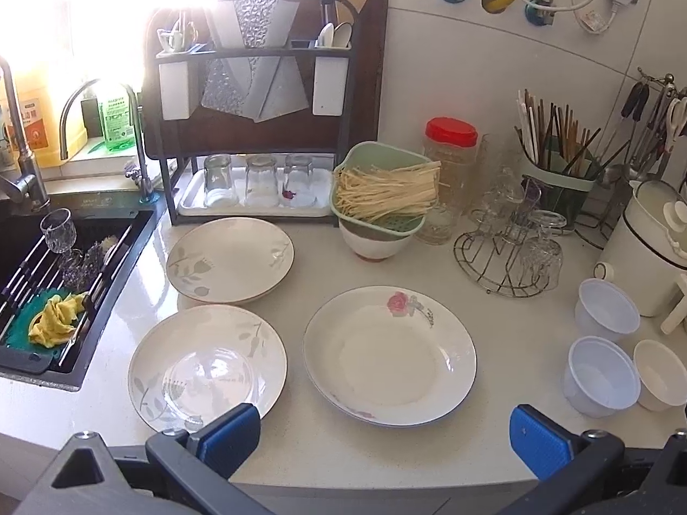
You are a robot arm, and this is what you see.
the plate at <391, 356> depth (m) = 0.492
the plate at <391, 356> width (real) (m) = 0.199
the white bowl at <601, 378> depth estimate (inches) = 20.3
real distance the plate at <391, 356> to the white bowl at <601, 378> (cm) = 30.5
